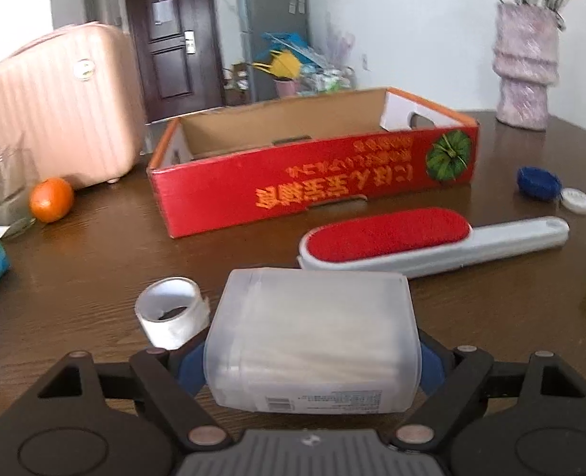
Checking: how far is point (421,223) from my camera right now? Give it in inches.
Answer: 9.7 inches
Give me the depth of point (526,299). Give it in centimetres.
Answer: 20.5 centimetres
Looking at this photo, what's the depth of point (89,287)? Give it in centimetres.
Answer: 27.2 centimetres
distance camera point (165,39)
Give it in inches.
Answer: 150.6 inches
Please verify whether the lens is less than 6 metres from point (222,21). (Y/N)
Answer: Y
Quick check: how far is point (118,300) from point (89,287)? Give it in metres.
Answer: 0.043 metres
